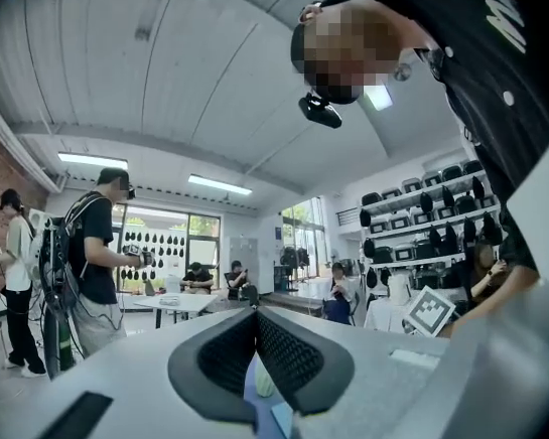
What distance separates the surface at (204,138) from the camera (meters)? -> Roughly 2.14 meters.
dist the surface at (151,226) to the surface at (204,138) (meters)? -> The distance is about 3.07 meters.
I'd like the distance from the camera to the surface at (252,279). Use meters. -> I'd say 4.36 meters.
Is the surface at (367,266) located more distant from the camera compared to the surface at (209,286)? -> No.
Tell me how far into the scene the surface at (151,226) sits, measured from the camera. Use meters. -> It's about 3.46 meters away.
dist the surface at (209,286) to the surface at (252,279) (meters)? -> Straight line: 1.59 meters.
